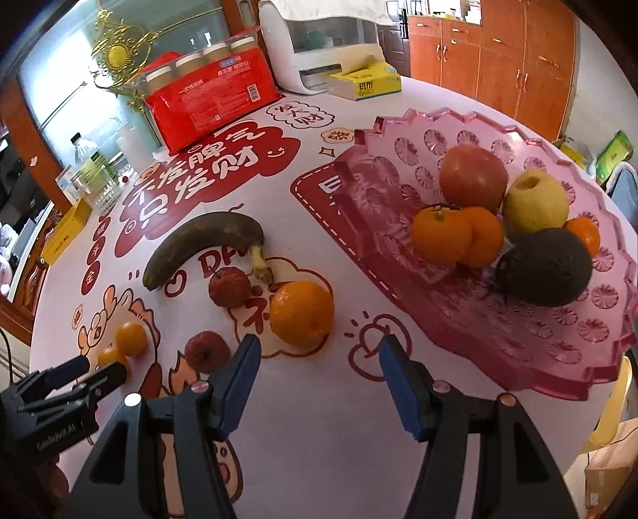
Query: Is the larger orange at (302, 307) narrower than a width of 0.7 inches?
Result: no
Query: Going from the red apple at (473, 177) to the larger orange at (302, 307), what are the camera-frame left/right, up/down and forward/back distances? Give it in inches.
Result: left: 5.0, down: 3.6, back: 0.4
